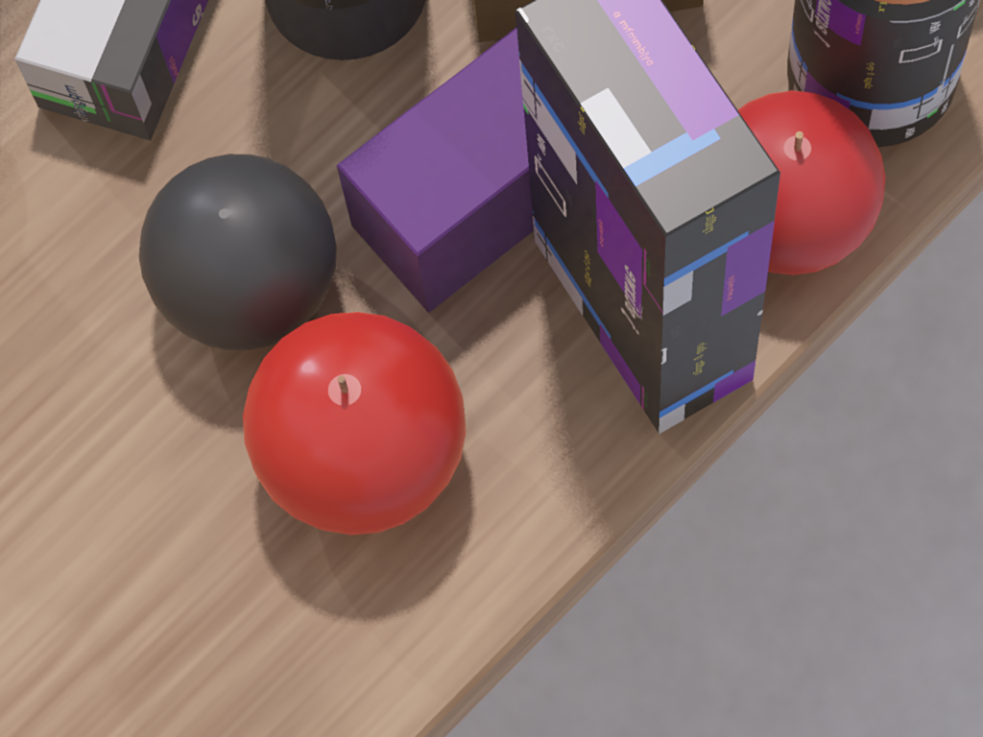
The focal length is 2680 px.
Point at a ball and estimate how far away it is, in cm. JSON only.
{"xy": [237, 251], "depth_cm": 87.4}
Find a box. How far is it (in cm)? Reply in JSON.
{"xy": [647, 197], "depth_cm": 75.1}
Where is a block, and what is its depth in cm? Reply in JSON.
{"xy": [446, 179], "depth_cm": 89.0}
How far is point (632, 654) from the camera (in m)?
1.808
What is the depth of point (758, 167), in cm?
75.3
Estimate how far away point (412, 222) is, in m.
0.885
